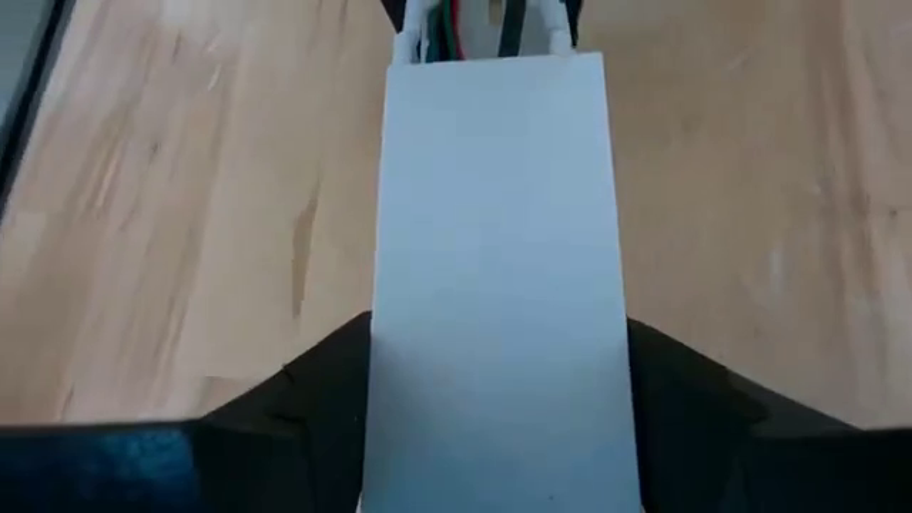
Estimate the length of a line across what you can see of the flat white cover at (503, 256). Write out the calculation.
True size ≈ 4.7 cm
Edge pixels: (375, 256), (620, 256)
Apparent size = 620 - 375 = 245 px
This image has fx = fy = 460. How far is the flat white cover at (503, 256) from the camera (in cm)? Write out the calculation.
Distance from the camera = focal length × true size / apparent size = 460 × 4.7 / 245 = 8.8 cm
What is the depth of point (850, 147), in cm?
12.5
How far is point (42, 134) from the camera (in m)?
0.188
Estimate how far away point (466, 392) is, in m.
0.081
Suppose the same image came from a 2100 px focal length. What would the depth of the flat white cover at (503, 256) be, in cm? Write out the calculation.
Distance from the camera = focal length × true size / apparent size = 2100 × 4.7 / 245 = 40.3 cm
